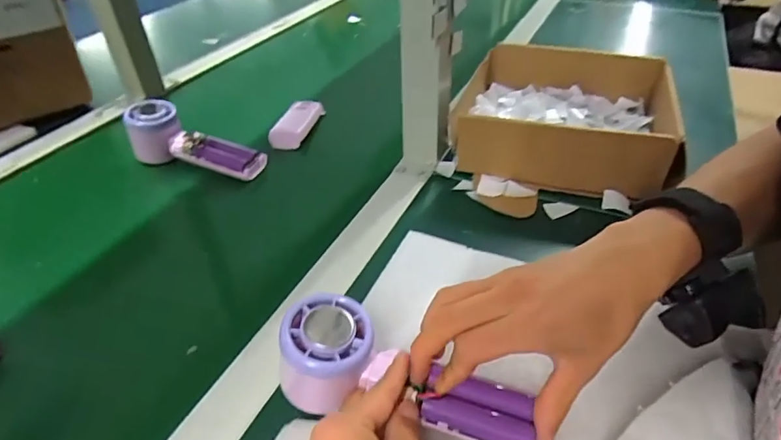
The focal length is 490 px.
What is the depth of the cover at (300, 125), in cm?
61.8
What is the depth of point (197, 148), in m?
0.529
